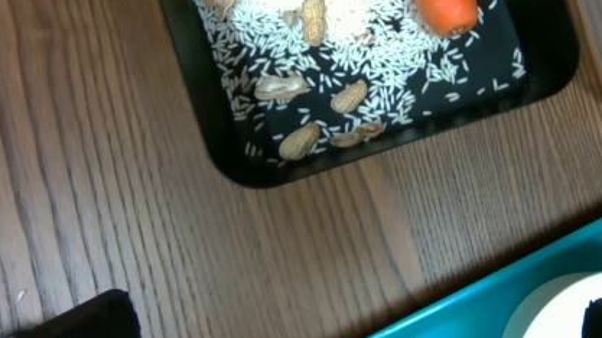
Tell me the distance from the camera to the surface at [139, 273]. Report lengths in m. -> 0.267
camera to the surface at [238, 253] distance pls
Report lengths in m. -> 0.264
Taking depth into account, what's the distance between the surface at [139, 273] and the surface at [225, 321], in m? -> 0.053
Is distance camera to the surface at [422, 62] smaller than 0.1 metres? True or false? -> false
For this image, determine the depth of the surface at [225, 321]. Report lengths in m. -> 0.264
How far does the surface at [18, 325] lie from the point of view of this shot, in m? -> 0.270
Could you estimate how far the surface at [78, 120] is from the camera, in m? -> 0.268
